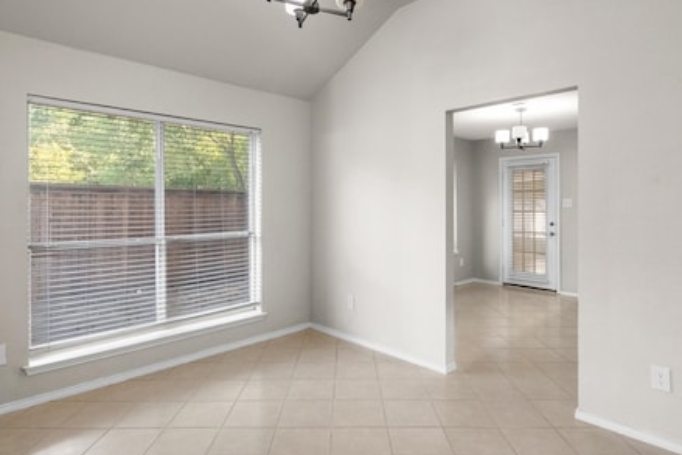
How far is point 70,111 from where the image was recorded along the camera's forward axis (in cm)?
286

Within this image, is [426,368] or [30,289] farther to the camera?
[426,368]

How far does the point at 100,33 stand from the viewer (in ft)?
8.94

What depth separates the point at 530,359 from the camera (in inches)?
137

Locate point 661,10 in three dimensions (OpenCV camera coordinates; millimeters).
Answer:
(1733, -1179, 2093)

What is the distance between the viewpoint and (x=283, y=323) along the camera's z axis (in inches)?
165

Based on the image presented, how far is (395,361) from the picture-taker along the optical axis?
347cm

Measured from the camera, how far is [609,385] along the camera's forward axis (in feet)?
7.85

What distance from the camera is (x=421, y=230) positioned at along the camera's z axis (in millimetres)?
3299

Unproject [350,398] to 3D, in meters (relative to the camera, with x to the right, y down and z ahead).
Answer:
(0.07, 1.17, 2.83)

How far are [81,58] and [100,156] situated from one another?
0.69 m

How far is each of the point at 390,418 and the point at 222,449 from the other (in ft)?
3.28

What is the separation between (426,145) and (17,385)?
3.30 metres

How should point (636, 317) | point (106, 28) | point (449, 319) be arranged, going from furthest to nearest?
point (449, 319) > point (106, 28) > point (636, 317)

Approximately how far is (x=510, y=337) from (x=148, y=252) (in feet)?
11.4

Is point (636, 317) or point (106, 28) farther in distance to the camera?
point (106, 28)

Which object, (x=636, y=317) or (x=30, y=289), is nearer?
(x=636, y=317)

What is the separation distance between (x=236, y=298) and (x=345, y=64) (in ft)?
8.17

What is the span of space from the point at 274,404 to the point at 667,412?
2292mm

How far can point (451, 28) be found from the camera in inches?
118

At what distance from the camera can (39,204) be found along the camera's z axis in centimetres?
276

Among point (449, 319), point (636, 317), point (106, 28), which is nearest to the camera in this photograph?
point (636, 317)

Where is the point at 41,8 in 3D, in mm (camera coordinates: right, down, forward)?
(-1846, -1354, 2451)
